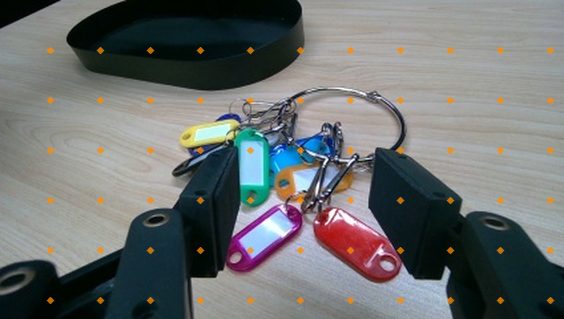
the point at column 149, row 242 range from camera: 2.4 in
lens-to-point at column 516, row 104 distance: 7.8 in
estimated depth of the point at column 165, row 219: 2.7 in
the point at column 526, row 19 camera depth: 10.7 in
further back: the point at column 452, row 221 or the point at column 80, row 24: The point at column 80, row 24
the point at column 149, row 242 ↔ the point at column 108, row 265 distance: 0.5 in
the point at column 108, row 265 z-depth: 2.6 in
